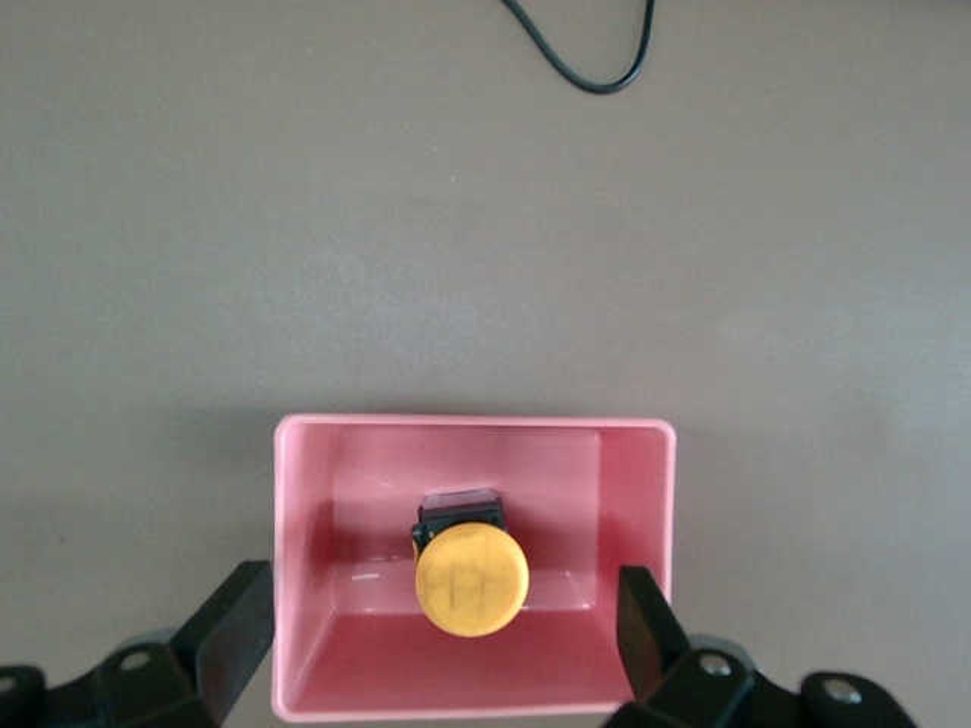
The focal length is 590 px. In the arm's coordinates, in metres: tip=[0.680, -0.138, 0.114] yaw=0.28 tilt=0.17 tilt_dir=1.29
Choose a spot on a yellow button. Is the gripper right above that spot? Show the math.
Yellow button: at (474, 569)
Going straight down, the gripper lands at: (447, 546)
Offset right in the image ≈ 0.009 m
Offset up in the image ≈ -0.008 m
Image right, in the arm's axes = (cos(yaw), sin(yaw)) = (cos(0.28), sin(0.28)) = (0.961, 0.276)
Image up, in the arm's axes = (-sin(yaw), cos(yaw)) = (-0.276, 0.961)
Move = offset right * image right + offset up * image up = 0.009 * (0.961, 0.276) + (-0.008) * (-0.276, 0.961) = (0.011, -0.005) m
New position = tip + move = (0.680, -0.138) + (0.011, -0.005) = (0.691, -0.143) m
Length of the move = sqrt(0.011^2 + (-0.005)^2) = 0.012 m
Lined up (within 0.02 m)? 0.012 < 0.02, so yes
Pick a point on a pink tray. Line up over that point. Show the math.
Pink tray: at (584, 486)
Going straight down, the gripper lands at: (447, 546)
Offset right in the image ≈ 0.069 m
Offset up in the image ≈ 0.004 m
Image right, in the arm's axes = (cos(yaw), sin(yaw)) = (cos(0.28), sin(0.28)) = (0.961, 0.276)
Image up, in the arm's axes = (-sin(yaw), cos(yaw)) = (-0.276, 0.961)
Move = offset right * image right + offset up * image up = 0.069 * (0.961, 0.276) + 0.004 * (-0.276, 0.961) = (0.065, 0.023) m
New position = tip + move = (0.680, -0.138) + (0.065, 0.023) = (0.745, -0.115) m
Length of the move = sqrt(0.065^2 + 0.023^2) = 0.069 m
Lined up to begin with (within 0.02 m)? 0.069 >= 0.02, so no
